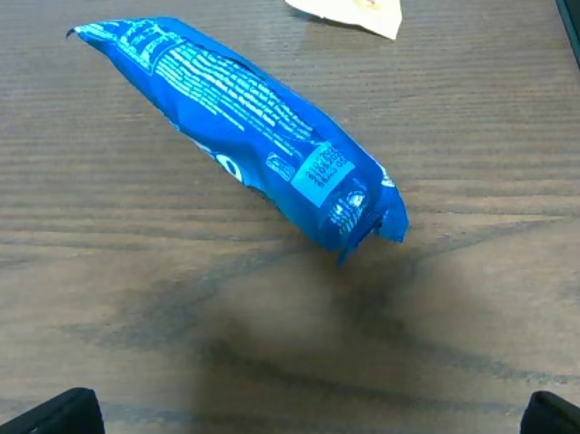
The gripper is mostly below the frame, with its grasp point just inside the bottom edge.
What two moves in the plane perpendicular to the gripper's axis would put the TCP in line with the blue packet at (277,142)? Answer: 1.2 centimetres left / 3.0 centimetres up
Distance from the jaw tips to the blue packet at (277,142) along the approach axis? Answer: 11.9 centimetres
